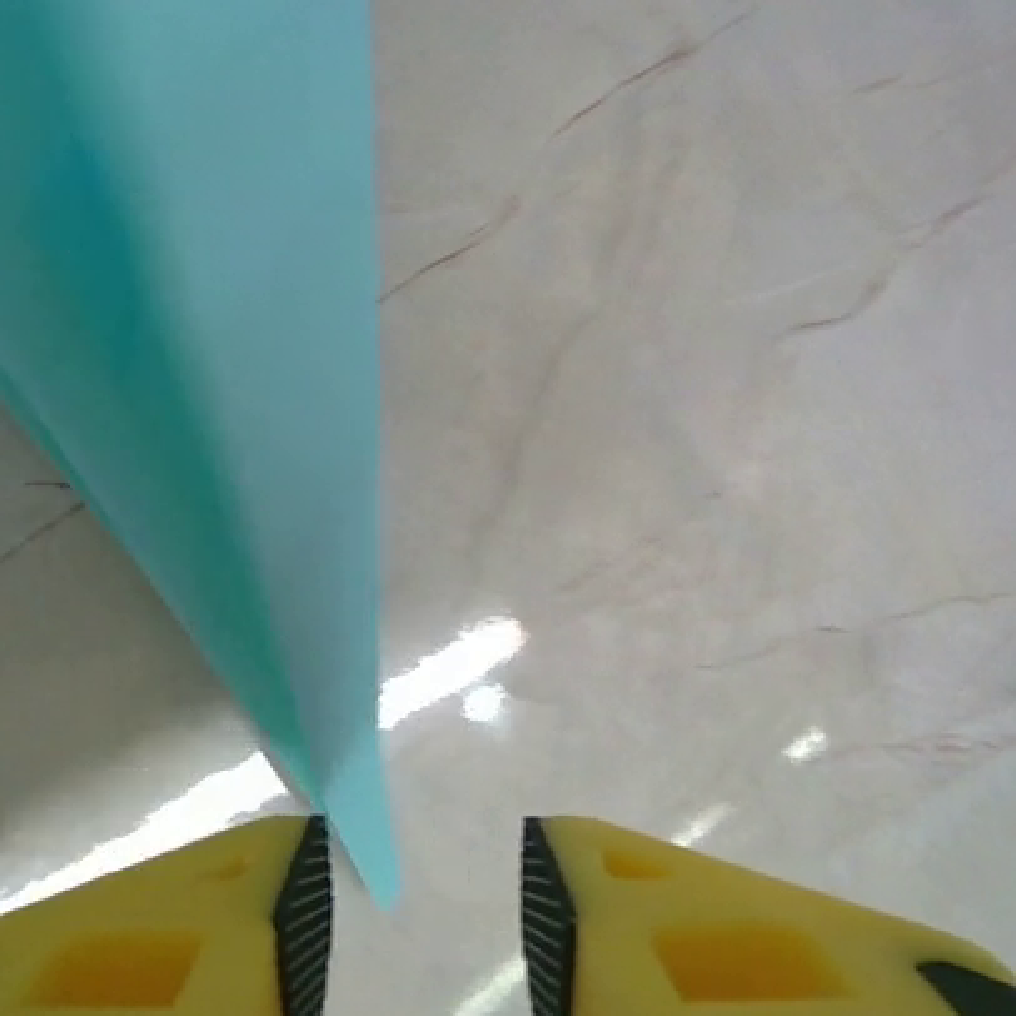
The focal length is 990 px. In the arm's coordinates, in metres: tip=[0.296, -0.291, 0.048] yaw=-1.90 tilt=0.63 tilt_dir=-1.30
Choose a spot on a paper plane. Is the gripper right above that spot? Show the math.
Paper plane: at (181, 266)
Where the gripper would land: (293, 760)
Offset right in the picture ≈ -0.012 m
Offset up in the picture ≈ 0.057 m
Picture right, in the arm's axes = (cos(yaw), sin(yaw)) = (cos(-1.90), sin(-1.90)) = (-0.323, -0.946)
Picture up, in the arm's axes = (-sin(yaw), cos(yaw)) = (0.946, -0.323)
Move = offset right · picture right + offset up · picture up = -0.012 · (-0.323, -0.946) + 0.057 · (0.946, -0.323) = (0.058, -0.007) m
Target = tip + move = (0.296, -0.291) + (0.058, -0.007) = (0.354, -0.298) m
Length of the move = √(0.058² + (-0.007)²) = 0.058 m
Lined up (within 0.02 m)? 0.058 ≥ 0.02, so no
